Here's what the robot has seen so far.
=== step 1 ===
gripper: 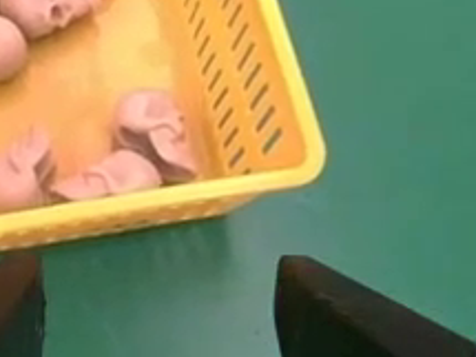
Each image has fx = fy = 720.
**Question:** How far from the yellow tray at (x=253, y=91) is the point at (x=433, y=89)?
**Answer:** approximately 9.5 cm

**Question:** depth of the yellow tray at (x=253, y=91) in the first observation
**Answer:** approximately 21.0 cm

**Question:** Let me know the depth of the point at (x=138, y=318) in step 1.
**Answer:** approximately 22.5 cm

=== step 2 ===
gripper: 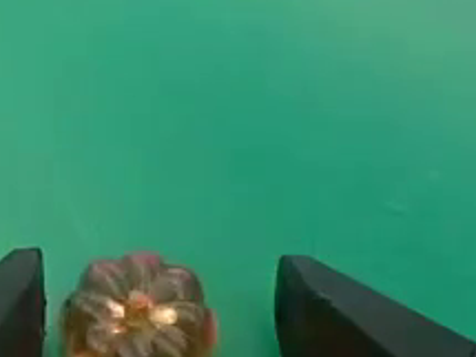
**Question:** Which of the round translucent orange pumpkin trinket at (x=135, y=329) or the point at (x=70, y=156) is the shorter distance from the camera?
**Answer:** the round translucent orange pumpkin trinket at (x=135, y=329)

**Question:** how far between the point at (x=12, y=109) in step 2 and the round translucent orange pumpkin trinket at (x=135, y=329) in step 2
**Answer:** approximately 5.7 cm

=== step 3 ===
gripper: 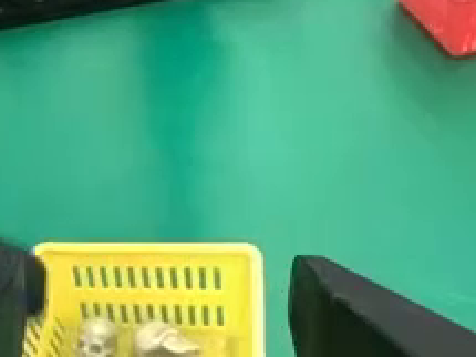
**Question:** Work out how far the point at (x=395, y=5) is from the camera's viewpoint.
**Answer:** approximately 61.2 cm

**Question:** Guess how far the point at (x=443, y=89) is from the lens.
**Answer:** approximately 53.0 cm

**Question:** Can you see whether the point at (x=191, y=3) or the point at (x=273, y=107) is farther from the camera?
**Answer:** the point at (x=191, y=3)

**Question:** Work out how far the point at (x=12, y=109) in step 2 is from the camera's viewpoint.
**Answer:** approximately 13.6 cm

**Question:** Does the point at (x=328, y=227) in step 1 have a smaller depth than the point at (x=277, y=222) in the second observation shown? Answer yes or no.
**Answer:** no

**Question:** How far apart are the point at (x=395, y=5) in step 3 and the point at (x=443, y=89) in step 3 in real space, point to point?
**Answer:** approximately 11.5 cm

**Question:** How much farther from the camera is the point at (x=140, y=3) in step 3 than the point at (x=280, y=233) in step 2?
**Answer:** 51.4 cm

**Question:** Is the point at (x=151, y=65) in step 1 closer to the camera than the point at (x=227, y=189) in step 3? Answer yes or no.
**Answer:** yes

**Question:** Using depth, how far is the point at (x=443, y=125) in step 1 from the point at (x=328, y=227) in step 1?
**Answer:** approximately 6.0 cm

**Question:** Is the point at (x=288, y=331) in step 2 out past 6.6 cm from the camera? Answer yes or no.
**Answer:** yes

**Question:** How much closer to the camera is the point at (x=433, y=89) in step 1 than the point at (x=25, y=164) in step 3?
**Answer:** 21.2 cm

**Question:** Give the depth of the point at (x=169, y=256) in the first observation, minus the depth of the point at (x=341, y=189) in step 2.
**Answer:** 10.2 cm

